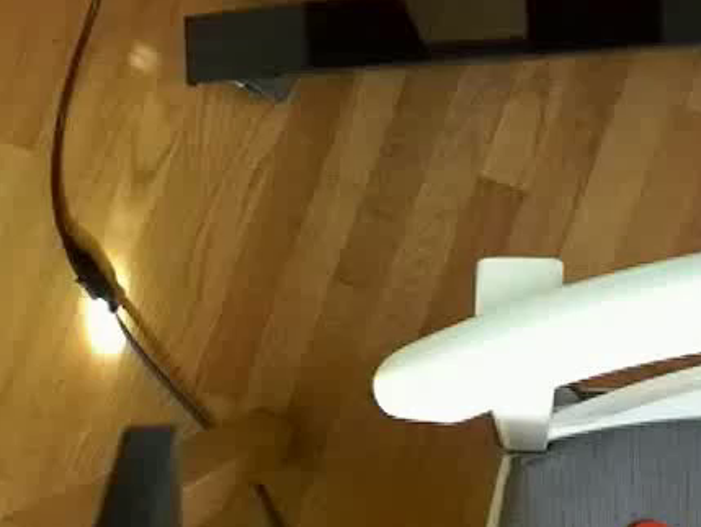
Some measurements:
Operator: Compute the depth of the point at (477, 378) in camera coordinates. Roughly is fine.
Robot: I'd say 0.4 m.
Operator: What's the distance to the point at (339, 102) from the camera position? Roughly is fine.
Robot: It's about 1.4 m away.
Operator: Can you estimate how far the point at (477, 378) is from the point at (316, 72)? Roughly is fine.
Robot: About 0.9 m, straight-line.
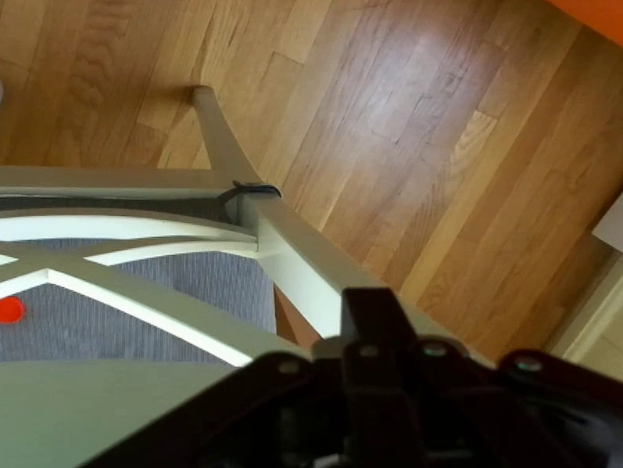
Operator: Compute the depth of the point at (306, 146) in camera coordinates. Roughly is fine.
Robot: I'd say 1.1 m.
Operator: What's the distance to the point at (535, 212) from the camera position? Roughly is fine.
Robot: It's about 1.3 m away.
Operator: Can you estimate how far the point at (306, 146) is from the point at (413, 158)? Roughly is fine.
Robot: About 0.2 m, straight-line.
